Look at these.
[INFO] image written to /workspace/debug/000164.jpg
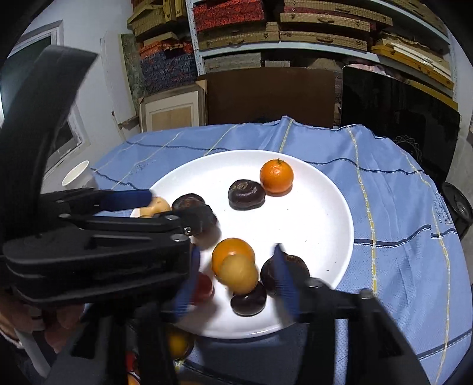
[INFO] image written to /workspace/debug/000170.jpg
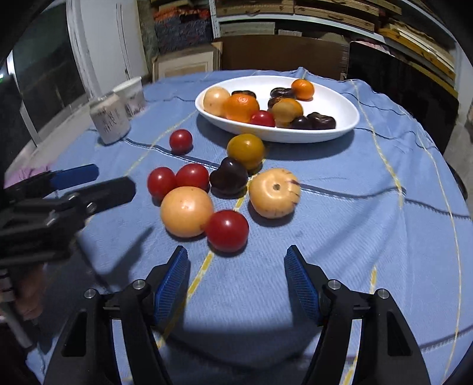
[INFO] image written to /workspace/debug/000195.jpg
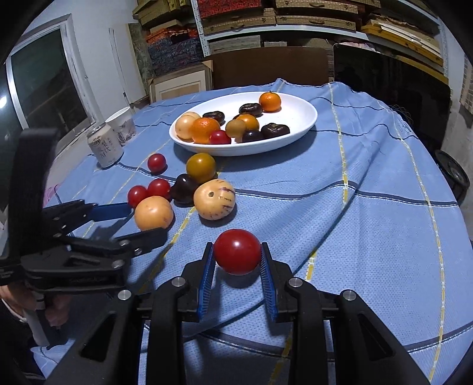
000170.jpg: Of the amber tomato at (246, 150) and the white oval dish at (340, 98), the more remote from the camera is the white oval dish.
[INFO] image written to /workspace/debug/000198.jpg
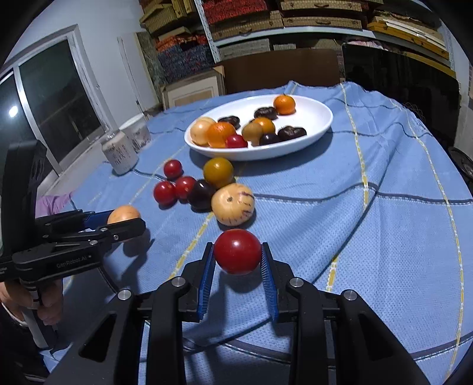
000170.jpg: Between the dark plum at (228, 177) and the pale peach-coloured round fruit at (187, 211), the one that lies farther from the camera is the dark plum.
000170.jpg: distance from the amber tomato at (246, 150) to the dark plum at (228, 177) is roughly 1.3in
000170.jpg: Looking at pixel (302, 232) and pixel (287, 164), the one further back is pixel (287, 164).
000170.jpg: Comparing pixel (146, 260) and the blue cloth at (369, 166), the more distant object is the blue cloth at (369, 166).
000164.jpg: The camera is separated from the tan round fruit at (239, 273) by 4.8in.
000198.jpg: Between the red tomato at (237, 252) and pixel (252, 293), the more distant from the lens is pixel (252, 293).
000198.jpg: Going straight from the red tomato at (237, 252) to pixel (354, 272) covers 3.8in.
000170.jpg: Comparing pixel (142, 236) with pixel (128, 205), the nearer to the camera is pixel (142, 236).
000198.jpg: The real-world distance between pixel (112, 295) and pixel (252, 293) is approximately 6.0in.
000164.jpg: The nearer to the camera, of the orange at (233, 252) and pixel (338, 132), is the orange at (233, 252).
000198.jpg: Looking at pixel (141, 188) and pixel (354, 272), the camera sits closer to pixel (354, 272).
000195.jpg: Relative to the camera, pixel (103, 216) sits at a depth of 6.7in.
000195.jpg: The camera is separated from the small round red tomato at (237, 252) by 4.0in.
